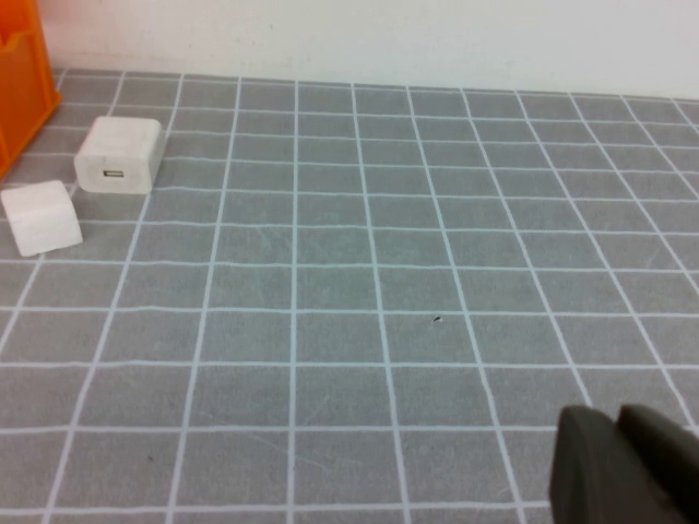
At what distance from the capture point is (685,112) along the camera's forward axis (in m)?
0.570

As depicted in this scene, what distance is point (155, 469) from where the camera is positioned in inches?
11.05

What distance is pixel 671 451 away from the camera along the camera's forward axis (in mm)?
97

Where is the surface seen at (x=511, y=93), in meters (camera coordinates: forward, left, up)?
(0.574, -0.141, 0.158)

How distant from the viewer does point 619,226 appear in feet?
1.440

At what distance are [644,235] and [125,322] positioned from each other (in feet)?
1.065

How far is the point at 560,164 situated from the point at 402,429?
0.904ft

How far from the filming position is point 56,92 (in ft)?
1.603

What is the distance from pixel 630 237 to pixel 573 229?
0.036 metres

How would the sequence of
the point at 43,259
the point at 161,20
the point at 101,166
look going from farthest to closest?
the point at 161,20 → the point at 101,166 → the point at 43,259

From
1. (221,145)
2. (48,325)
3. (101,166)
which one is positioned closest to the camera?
(48,325)

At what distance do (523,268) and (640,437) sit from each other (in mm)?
305

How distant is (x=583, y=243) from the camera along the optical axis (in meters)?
0.422

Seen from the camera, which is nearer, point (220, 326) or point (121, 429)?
point (121, 429)

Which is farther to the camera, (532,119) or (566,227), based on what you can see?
(532,119)

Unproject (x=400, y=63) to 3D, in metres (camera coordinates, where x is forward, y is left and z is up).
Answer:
(0.562, -0.045, 0.180)

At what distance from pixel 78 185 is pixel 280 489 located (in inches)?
10.05

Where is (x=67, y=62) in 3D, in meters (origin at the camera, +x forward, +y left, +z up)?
(0.549, 0.230, 0.176)

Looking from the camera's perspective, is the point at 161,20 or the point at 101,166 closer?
the point at 101,166

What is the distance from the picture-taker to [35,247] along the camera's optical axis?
372 millimetres

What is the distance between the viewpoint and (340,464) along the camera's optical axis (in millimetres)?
289

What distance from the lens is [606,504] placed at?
8.3 cm

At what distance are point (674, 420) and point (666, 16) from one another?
375 millimetres
